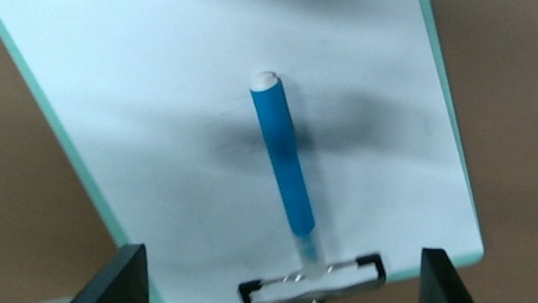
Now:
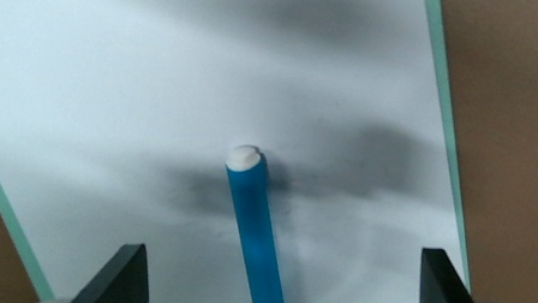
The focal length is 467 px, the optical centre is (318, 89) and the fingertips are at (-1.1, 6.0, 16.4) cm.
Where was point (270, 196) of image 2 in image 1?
[290, 114]
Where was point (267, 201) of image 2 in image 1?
[288, 118]
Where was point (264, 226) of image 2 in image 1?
[288, 142]
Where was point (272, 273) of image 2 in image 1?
[298, 182]
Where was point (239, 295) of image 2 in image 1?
[274, 211]
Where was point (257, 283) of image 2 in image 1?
[287, 191]
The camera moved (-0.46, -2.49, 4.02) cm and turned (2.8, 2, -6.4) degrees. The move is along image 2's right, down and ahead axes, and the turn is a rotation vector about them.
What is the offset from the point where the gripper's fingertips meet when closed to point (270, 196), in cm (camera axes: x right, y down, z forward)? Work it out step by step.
In image 1: (290, 114)
Lens distortion: small
With the camera's turn undone = (290, 114) rotated by (-2.8, -2, 6.4) degrees = (270, 133)
Disparity in y = 133 - 196 = -63 px
Pixels from centre = 133 - 89 = 44 px
Depth = (focal length * move down - pixels from centre * move ahead) / disparity = (467 * (-2.49) - 44 * 4.02) / (-63) = (-1162.83 - 176.88) / (-63) = -1339.71 / (-63) = 21.3 cm
Right of the camera = (x - centre x) * depth / focal length = (270 - 318) * 21.3 / 467 = -2.2 cm
Down from the camera = (y - centre y) * depth / focal length = (196 - 89) * 21.3 / 467 = 4.9 cm
From the fingertips = (right, down, depth) - fingertips = (-2.2, 4.9, 21.3) - (-1.1, 6.0, 16.4) = (-1.1, -1.1, 4.9) cm
Is that point where the fingertips would close? no
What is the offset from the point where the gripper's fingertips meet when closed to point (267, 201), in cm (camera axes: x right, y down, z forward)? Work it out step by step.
In image 1: (288, 118)
Lens distortion: small
With the camera's turn undone = (288, 118) rotated by (-2.8, -2, 6.4) degrees = (267, 137)
Disparity in y = 137 - 201 = -64 px
Pixels from centre = 137 - 89 = 48 px
Depth = (focal length * move down - pixels from centre * move ahead) / disparity = (467 * (-2.49) - 48 * 4.02) / (-64) = (-1162.83 - 192.96) / (-64) = -1355.79 / (-64) = 21.2 cm
Right of the camera = (x - centre x) * depth / focal length = (267 - 318) * 21.2 / 467 = -2.3 cm
Down from the camera = (y - centre y) * depth / focal length = (201 - 89) * 21.2 / 467 = 5.1 cm
From the fingertips = (right, down, depth) - fingertips = (-2.3, 5.1, 21.2) - (-1.1, 6.0, 16.4) = (-1.2, -0.9, 4.8) cm
Is that point where the fingertips would close? no
